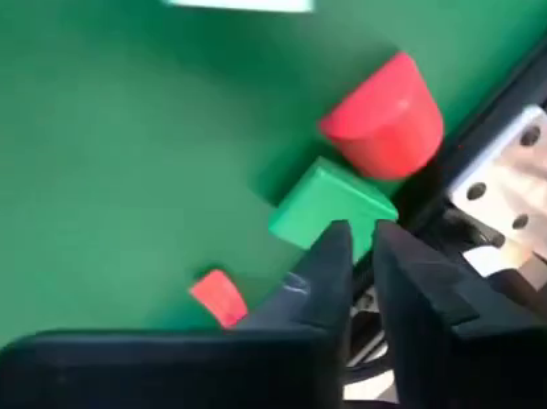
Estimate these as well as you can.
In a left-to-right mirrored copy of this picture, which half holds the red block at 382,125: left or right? Left
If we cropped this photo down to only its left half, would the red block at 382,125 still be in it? No
